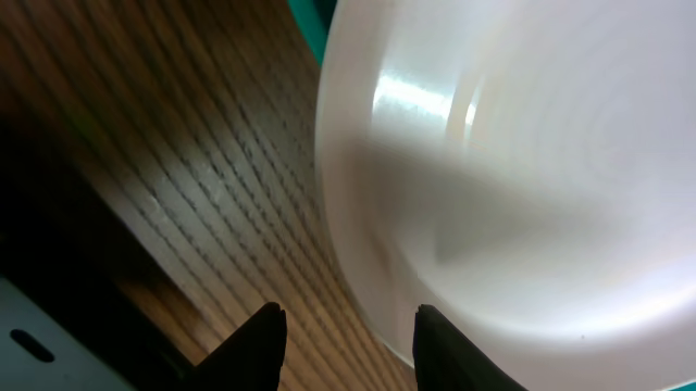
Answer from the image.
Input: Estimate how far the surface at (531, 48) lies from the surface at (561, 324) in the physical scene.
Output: about 9.5 cm
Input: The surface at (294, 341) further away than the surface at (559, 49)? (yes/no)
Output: yes
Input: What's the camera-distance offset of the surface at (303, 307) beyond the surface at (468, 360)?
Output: about 8.0 cm
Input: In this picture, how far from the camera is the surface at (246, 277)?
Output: about 13.7 cm
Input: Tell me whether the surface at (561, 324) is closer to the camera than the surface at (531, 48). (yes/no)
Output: no
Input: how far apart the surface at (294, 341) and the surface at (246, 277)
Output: about 3.8 cm
